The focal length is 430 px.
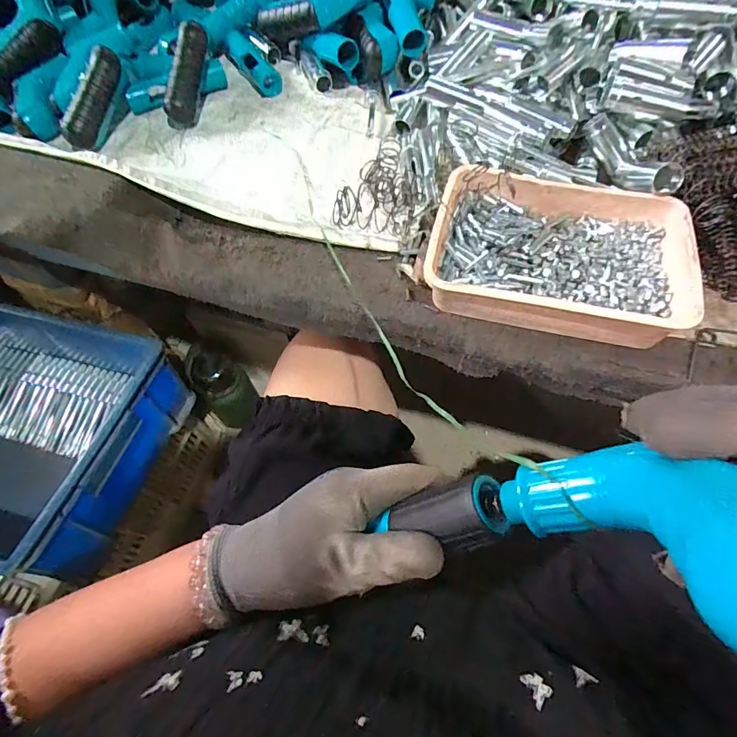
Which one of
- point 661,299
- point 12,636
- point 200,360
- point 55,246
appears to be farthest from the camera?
point 200,360

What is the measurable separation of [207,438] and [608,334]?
754 millimetres

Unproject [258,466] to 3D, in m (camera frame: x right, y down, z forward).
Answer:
(-0.109, 0.096, 0.426)

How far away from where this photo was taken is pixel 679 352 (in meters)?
0.336

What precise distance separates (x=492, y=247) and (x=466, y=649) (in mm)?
299

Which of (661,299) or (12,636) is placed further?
(661,299)

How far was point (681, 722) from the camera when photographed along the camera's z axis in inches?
12.29

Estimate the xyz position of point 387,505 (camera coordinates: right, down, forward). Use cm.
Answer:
(1.1, 8.0, 25.1)

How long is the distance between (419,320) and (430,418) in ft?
0.667

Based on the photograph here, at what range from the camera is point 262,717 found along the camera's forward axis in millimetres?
182

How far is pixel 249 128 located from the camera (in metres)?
0.495

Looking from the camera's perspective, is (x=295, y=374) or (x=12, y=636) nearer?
(x=12, y=636)

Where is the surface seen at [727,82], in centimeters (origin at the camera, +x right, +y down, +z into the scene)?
(34.6, -27.6, 41.6)

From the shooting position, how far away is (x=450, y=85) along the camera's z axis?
1.448ft

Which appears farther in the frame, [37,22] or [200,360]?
[200,360]

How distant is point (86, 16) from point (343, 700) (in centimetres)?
76.1

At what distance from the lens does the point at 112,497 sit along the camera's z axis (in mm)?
556

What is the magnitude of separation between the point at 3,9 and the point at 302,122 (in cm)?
38.8

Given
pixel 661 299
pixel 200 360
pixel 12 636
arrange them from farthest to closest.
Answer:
pixel 200 360 > pixel 661 299 > pixel 12 636

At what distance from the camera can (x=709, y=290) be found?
0.359 meters

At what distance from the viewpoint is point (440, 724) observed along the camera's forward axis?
0.208 meters

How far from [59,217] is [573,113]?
50.5cm

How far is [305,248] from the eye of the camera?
1.305ft
